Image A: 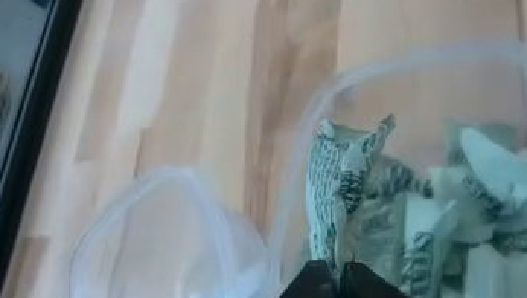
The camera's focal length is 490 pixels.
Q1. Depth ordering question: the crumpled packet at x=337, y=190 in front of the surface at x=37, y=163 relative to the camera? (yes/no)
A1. Yes.

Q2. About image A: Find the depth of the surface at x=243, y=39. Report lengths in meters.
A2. 0.305 m.

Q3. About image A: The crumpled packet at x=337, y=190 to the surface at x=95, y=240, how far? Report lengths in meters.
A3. 0.245 m.

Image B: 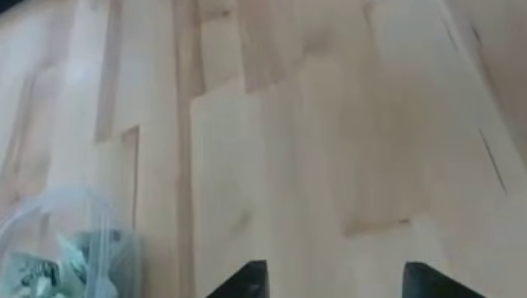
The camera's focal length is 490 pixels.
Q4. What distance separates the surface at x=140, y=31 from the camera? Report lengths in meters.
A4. 0.436 m.

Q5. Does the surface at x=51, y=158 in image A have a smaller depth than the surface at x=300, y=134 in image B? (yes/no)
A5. No.

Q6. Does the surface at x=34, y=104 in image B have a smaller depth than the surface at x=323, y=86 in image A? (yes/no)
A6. No.

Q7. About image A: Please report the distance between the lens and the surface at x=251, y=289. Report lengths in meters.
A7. 0.224 m.

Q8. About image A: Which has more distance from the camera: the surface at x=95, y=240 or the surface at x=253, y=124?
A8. The surface at x=95, y=240.

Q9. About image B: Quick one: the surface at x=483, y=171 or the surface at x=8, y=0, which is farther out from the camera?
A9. The surface at x=8, y=0.

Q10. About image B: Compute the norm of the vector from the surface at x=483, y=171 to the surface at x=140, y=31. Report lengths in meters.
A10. 0.315 m.

